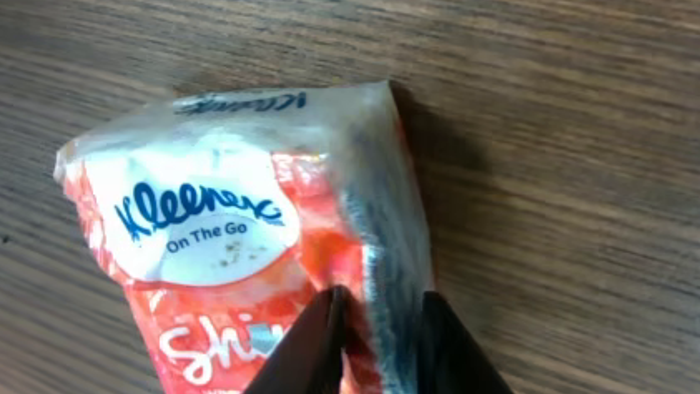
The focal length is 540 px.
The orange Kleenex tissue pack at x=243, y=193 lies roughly 3 cm from the fingertips.
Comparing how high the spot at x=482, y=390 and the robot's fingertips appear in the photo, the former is lower.
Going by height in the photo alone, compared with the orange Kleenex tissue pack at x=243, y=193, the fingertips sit lower.
